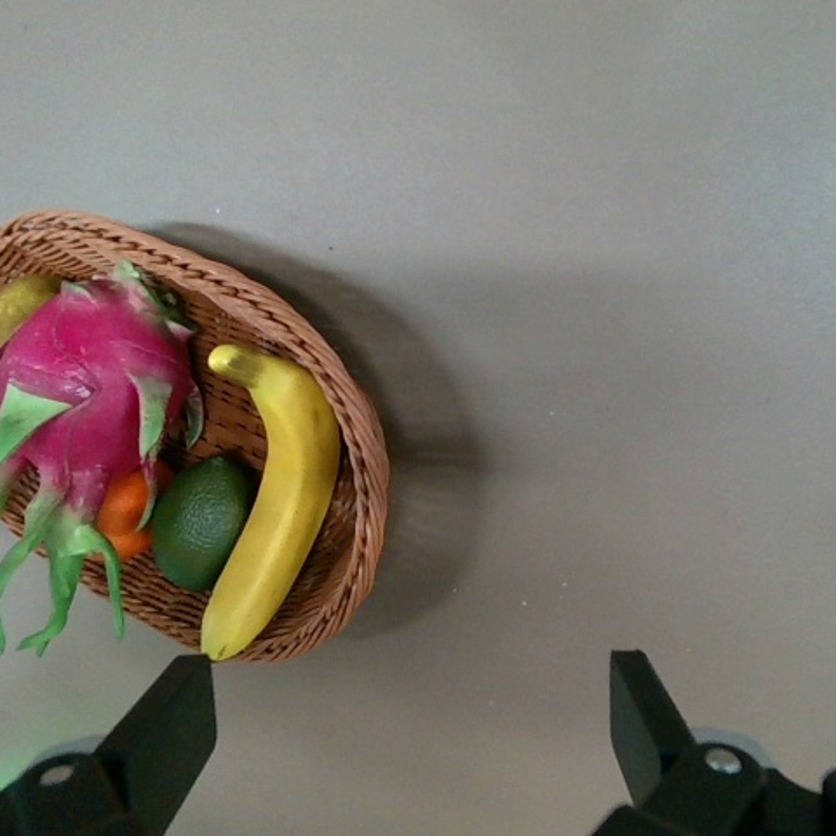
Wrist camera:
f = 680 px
Prompt: how big is the green fruit located at (202, 509) lengthwise
Response: 3.3 inches

